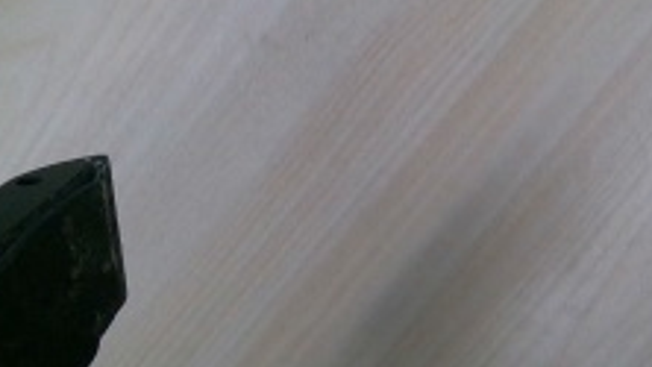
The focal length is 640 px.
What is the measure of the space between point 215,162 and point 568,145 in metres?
0.095

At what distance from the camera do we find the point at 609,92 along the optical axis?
0.534ft

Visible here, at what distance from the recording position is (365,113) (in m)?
0.172

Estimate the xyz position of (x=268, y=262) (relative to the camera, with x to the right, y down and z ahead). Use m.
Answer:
(-0.015, 0.021, 0.174)

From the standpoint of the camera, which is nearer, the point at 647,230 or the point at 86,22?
the point at 647,230

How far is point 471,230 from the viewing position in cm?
16.6

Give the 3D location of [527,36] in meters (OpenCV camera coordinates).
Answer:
(0.054, -0.040, 0.166)

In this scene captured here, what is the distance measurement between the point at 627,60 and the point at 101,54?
0.144 m

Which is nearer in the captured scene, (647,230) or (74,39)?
(647,230)

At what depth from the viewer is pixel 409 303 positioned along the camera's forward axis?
0.168 meters

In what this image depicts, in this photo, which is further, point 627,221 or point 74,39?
point 74,39

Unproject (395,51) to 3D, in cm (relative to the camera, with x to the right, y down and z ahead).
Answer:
(1.9, -3.6, 17.1)

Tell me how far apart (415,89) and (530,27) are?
0.035 meters

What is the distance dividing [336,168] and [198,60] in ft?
0.160

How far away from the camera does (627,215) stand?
0.528 ft

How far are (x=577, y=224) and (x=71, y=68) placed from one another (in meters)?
0.145

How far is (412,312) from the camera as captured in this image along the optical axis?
6.59 inches

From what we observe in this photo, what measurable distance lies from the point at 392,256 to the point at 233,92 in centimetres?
6.2

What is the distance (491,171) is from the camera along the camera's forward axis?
0.545ft

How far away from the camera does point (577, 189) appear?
0.534 ft

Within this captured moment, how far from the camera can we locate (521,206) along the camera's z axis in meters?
0.165
